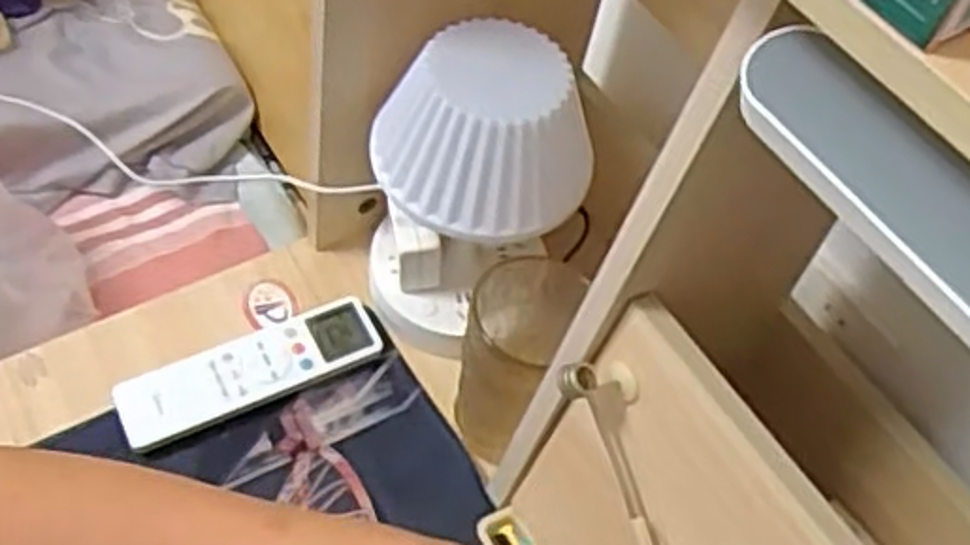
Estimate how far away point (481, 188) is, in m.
0.644
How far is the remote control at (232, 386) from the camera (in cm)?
71.6
